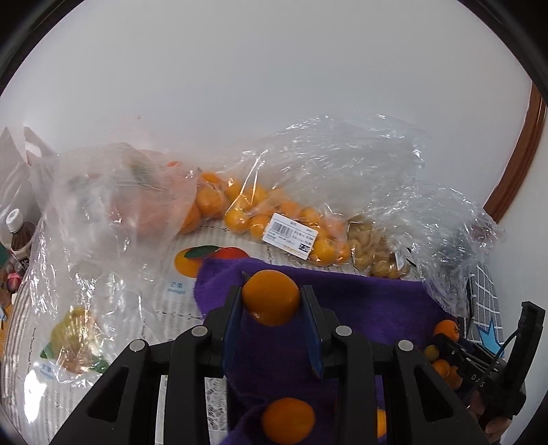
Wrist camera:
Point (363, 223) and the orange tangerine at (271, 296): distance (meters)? 0.228 m.
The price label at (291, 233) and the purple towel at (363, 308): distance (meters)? 0.125 m.
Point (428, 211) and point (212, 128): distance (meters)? 0.334 m.
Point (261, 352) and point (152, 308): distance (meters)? 0.104 m.
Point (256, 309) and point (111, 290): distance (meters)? 0.136 m.
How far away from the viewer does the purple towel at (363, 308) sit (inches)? 8.7 in.
